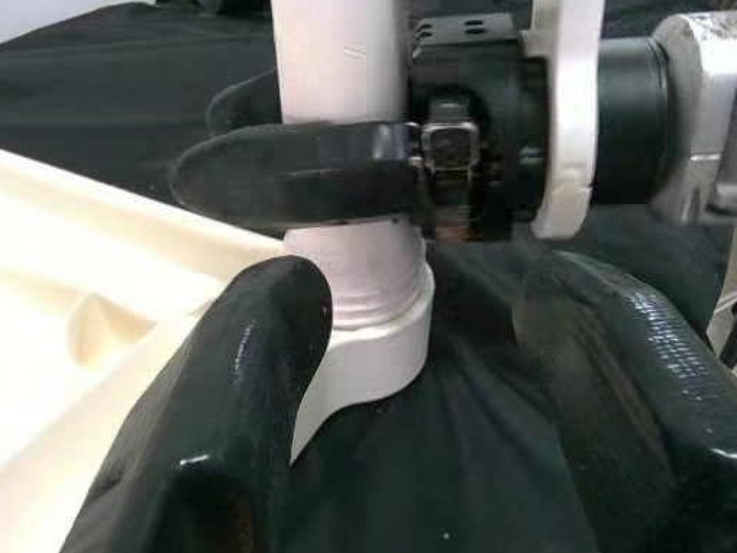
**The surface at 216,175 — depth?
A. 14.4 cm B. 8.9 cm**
A. 14.4 cm

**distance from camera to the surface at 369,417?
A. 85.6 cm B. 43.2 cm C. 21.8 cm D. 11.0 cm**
C. 21.8 cm

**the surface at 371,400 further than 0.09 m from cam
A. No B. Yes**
B. Yes

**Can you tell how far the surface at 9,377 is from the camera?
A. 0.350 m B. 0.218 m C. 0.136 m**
B. 0.218 m

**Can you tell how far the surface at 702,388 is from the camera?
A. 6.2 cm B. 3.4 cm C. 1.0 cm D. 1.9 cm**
A. 6.2 cm

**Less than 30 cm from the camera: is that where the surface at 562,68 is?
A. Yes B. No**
A. Yes

